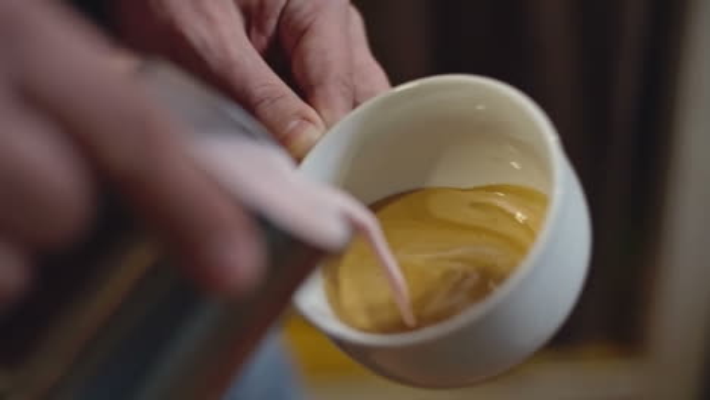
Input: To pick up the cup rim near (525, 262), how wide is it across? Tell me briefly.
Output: That'd be about 8.5cm.
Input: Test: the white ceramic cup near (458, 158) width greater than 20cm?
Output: no
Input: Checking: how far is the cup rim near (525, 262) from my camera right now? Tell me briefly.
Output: The camera is 51.7cm from the cup rim near (525, 262).
